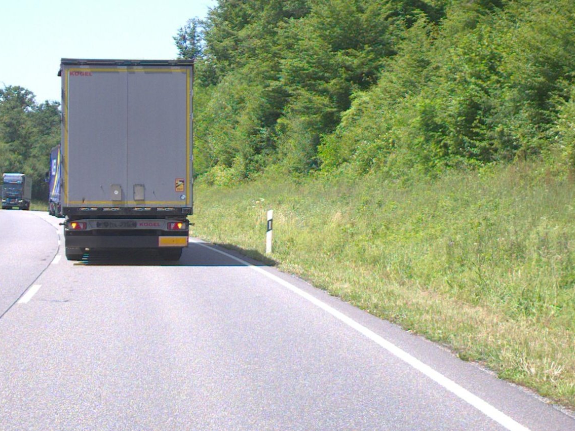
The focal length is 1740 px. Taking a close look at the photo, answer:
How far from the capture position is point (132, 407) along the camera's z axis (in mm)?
11777

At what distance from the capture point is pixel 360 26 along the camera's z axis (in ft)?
256

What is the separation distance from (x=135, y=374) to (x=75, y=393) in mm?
1393

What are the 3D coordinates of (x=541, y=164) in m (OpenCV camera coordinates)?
(5.93, -1.18, 40.83)

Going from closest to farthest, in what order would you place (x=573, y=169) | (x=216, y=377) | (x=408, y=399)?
(x=408, y=399), (x=216, y=377), (x=573, y=169)

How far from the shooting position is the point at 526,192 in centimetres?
3786

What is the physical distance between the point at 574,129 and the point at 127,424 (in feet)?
90.3

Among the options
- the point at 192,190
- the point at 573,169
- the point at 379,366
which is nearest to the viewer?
the point at 379,366

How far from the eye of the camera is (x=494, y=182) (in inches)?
1706

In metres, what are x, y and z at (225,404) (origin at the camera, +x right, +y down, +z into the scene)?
(-0.43, 1.30, 12.01)

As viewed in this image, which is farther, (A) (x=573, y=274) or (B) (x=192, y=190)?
(B) (x=192, y=190)

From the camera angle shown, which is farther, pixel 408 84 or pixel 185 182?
pixel 408 84

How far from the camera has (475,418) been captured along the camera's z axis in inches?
454

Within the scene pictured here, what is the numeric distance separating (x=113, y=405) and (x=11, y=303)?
10.5 meters

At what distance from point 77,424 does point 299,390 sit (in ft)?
7.84

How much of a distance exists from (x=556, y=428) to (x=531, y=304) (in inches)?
405

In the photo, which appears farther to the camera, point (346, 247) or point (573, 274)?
point (346, 247)

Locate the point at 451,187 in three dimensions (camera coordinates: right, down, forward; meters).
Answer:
(4.67, -0.79, 49.72)

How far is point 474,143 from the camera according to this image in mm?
51080

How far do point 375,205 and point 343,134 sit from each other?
24.2 metres

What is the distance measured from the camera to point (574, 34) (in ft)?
136

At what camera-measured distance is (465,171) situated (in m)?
51.2

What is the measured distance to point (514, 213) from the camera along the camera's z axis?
114 ft
